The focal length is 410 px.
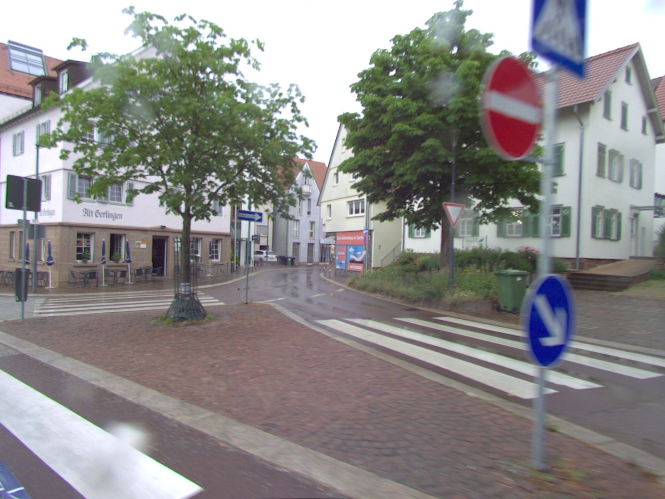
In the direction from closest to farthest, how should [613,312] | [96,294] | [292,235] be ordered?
[613,312] < [96,294] < [292,235]

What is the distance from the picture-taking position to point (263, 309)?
11.6m

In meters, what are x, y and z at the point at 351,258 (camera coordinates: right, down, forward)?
(1.36, 0.68, 30.61)

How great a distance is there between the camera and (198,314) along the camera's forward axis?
929 cm

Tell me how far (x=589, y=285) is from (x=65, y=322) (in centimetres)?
1749

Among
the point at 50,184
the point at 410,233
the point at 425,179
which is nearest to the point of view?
the point at 425,179

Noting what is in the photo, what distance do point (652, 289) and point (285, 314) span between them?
13.2 m

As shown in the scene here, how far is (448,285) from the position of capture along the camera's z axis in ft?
40.0

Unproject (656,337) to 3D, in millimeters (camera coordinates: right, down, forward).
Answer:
(5774, 1513, 7721)

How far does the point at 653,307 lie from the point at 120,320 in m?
13.4

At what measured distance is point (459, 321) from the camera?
11.3 meters

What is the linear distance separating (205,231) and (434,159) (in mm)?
15650

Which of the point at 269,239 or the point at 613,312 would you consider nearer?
the point at 613,312

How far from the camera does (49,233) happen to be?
18874 mm

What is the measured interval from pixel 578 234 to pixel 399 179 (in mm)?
9839

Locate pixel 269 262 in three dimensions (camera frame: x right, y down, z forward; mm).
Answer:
(-6893, 1331, 44561)

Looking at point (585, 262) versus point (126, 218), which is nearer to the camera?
point (585, 262)

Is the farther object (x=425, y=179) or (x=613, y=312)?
(x=425, y=179)

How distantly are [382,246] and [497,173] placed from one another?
14.7 m

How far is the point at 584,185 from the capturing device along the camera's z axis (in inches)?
716

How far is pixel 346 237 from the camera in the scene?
31285 mm

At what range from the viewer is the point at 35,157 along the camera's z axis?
2015 cm

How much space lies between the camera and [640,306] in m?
11.4
